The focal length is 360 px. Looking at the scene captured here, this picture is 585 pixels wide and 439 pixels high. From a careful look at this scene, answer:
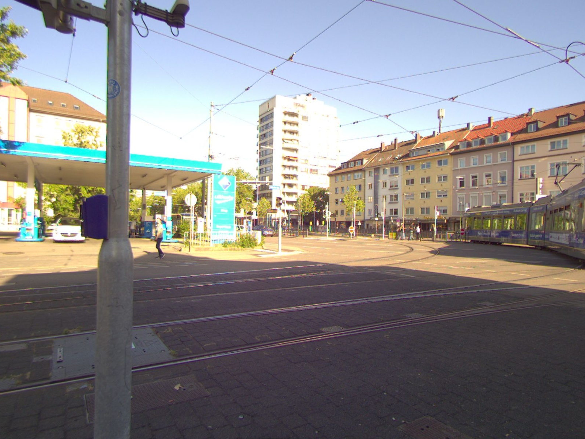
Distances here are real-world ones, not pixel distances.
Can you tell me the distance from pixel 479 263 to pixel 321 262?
18.6 feet

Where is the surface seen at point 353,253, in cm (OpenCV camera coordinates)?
(284, 155, 1717)

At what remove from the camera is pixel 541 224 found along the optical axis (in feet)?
79.2

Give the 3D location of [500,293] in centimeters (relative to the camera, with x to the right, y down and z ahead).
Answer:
(429, 147, 768)

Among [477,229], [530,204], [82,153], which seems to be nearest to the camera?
[82,153]

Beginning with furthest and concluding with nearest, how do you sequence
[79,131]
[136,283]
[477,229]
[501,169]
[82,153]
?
[501,169] > [79,131] > [477,229] > [82,153] > [136,283]

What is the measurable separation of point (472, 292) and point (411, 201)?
67444mm

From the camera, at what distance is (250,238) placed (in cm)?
1975

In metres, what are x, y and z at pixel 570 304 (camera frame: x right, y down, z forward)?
(4.95, 1.46, 6.69)

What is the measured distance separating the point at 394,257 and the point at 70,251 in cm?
1387

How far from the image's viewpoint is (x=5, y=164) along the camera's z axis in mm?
22640

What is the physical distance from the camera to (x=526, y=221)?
88.6ft

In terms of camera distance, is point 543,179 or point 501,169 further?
point 501,169

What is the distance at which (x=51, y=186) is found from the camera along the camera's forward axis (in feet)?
127

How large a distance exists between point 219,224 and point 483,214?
2587 centimetres

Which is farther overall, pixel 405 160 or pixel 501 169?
pixel 405 160

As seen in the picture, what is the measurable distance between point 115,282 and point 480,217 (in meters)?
33.8

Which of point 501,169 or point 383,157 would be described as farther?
point 383,157

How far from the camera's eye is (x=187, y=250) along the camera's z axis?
16.7 m

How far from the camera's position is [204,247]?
18072 mm

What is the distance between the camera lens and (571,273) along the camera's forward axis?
35.9ft

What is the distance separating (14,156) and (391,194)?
6704 cm

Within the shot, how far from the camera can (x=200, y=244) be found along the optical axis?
1800cm
